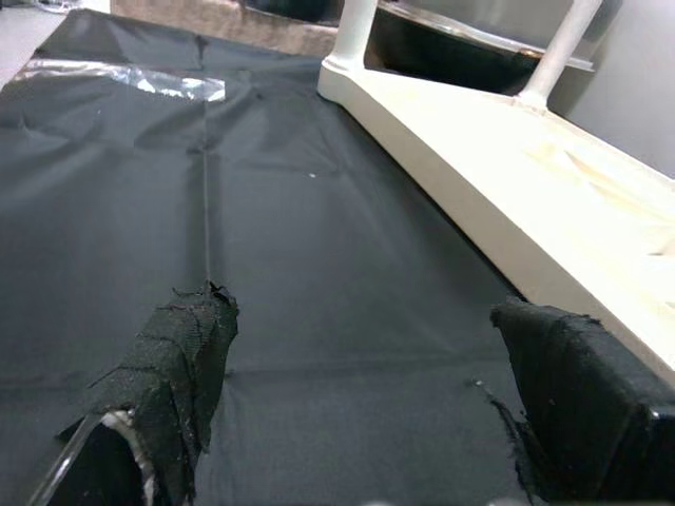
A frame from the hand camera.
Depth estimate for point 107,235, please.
24.2 cm

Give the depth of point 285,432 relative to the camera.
18.0 cm

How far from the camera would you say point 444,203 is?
37.4 cm

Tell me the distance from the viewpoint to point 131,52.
48.0 cm

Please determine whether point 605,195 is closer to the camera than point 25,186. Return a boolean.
false

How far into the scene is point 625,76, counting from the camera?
74.1 cm

